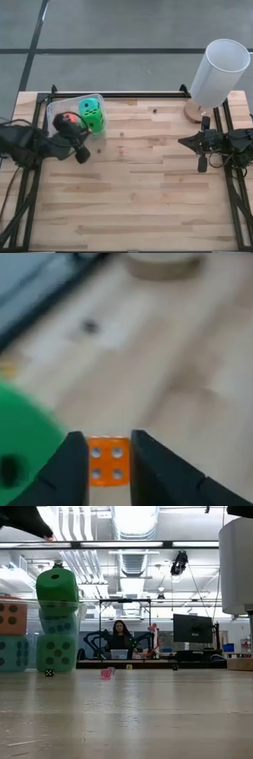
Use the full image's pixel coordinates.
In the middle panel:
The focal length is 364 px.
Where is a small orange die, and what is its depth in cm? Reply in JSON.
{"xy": [106, 460], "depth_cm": 10.2}
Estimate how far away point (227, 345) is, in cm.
49.2
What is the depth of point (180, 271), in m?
0.59
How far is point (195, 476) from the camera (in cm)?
7.6
